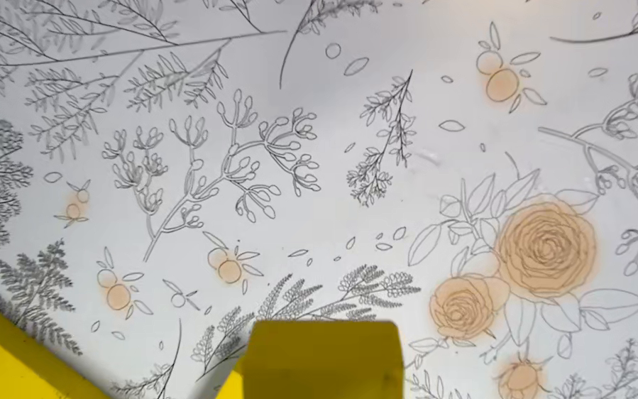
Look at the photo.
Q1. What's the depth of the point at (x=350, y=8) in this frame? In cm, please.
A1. roughly 19.3 centimetres

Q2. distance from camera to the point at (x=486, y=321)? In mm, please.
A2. roughly 209 millimetres

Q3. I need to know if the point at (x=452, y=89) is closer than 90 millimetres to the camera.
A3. no

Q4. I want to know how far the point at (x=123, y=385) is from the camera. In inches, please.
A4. roughly 9.5 inches

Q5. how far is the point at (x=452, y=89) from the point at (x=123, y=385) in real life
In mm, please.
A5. roughly 204 millimetres

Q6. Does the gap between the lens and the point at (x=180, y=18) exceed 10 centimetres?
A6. yes

